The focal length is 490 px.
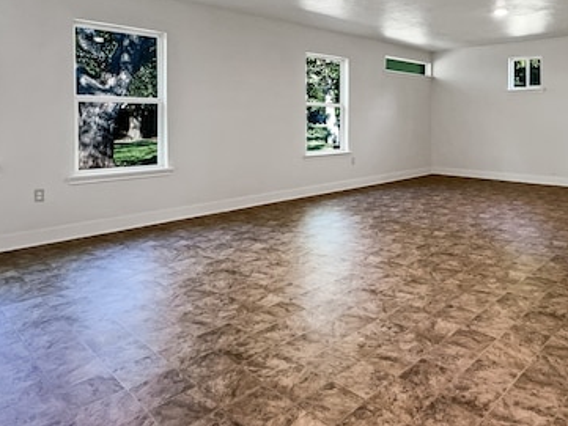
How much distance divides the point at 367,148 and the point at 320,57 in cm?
173

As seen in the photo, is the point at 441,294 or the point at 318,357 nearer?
the point at 318,357

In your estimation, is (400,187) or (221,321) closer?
(221,321)

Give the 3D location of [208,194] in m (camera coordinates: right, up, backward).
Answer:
(-0.85, 0.24, -6.13)

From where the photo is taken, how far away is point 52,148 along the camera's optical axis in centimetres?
499

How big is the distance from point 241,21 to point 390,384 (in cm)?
515

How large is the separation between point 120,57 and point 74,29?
50 cm

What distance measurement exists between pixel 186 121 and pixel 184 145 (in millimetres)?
269

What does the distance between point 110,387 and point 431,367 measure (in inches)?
54.7

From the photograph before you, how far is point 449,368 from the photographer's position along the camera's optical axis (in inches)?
85.6

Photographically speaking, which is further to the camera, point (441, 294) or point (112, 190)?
point (112, 190)

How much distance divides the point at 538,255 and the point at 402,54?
5.51 metres

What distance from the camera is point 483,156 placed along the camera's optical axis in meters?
8.29

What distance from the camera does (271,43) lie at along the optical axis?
6.43 metres

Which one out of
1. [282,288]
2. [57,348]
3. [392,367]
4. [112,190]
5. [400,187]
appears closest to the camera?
[392,367]

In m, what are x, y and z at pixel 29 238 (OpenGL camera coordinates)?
(-2.25, -0.20, -4.96)

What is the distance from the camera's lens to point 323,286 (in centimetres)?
337

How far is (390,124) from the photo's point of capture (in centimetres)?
831

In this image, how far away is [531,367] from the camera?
6.94 ft

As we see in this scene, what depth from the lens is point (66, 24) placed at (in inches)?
193

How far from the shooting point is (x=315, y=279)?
3.54 meters

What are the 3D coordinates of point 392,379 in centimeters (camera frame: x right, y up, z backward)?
(48, -72, -213)

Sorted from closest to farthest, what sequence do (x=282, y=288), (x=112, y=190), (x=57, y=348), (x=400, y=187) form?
(x=57, y=348)
(x=282, y=288)
(x=112, y=190)
(x=400, y=187)
